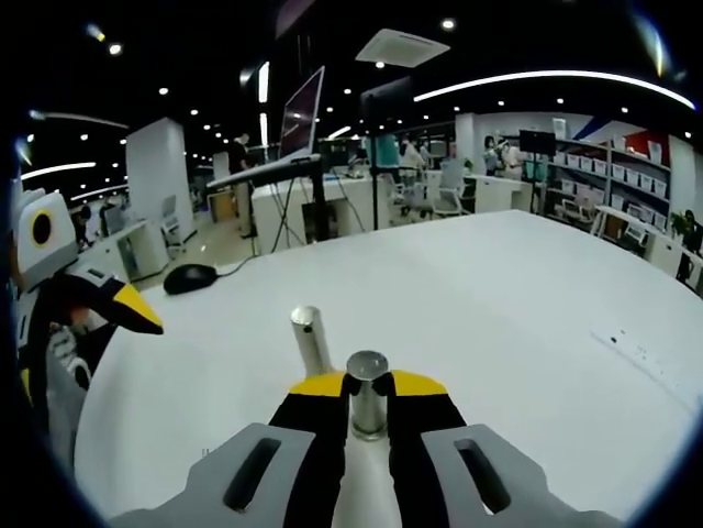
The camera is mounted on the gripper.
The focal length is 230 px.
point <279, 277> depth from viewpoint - 33.2 centimeters
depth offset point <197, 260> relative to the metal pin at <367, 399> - 249.9 centimeters
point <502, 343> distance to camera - 18.1 centimeters
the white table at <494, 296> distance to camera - 25.3 centimeters
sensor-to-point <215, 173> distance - 437.5 centimeters
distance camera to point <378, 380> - 10.2 centimeters
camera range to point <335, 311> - 25.1 centimeters
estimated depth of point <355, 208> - 200.2 centimeters
